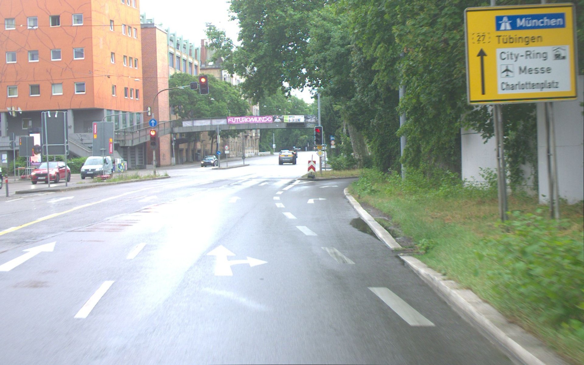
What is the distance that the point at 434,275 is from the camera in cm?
1406

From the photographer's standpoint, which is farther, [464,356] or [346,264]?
[346,264]

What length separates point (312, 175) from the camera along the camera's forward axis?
225 ft

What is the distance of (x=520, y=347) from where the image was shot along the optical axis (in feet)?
28.2

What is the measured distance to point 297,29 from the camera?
74.5m

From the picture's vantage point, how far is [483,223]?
1852 cm

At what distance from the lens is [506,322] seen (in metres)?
9.66

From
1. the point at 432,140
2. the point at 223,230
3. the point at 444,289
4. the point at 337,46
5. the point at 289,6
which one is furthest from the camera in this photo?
the point at 289,6

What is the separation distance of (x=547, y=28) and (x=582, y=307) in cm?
886

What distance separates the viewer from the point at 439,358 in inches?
330

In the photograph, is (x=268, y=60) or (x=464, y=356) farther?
(x=268, y=60)

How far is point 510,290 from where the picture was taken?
31.1ft

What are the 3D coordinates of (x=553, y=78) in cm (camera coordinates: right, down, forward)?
(408, -154, 1613)

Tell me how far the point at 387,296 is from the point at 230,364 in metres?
4.43

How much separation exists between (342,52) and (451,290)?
39.4 m

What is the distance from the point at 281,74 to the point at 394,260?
207 feet

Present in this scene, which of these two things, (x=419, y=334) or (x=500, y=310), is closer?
(x=419, y=334)

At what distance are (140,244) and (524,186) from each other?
10788 millimetres

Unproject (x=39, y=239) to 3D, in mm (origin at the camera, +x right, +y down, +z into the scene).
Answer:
(-4596, 1105, 19135)

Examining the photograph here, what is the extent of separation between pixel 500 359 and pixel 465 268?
4740 millimetres

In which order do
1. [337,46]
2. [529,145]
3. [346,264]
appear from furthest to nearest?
1. [337,46]
2. [529,145]
3. [346,264]

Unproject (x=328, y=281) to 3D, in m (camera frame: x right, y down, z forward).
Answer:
(0.49, 1.31, 13.36)

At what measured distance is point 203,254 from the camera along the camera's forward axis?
16.8 metres
